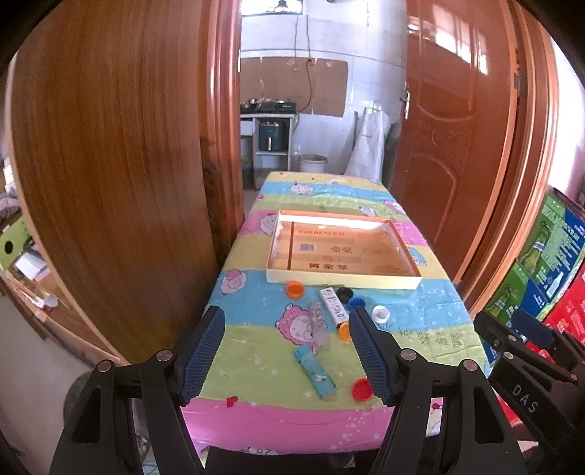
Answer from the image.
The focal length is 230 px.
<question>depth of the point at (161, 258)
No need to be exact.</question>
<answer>Approx. 25 centimetres</answer>
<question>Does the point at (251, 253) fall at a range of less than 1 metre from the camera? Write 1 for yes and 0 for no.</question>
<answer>1</answer>
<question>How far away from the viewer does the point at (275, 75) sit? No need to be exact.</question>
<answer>Approx. 180 centimetres</answer>
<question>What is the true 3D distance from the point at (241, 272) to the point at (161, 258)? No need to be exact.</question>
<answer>Approx. 19 centimetres</answer>
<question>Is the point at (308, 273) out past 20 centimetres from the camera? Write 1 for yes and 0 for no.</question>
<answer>1</answer>
